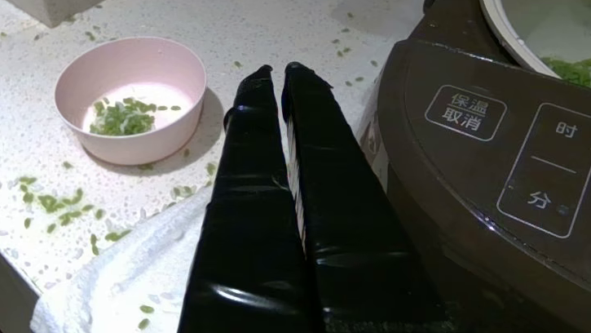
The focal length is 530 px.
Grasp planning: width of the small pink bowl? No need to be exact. 5 inches
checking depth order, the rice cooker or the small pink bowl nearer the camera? the rice cooker
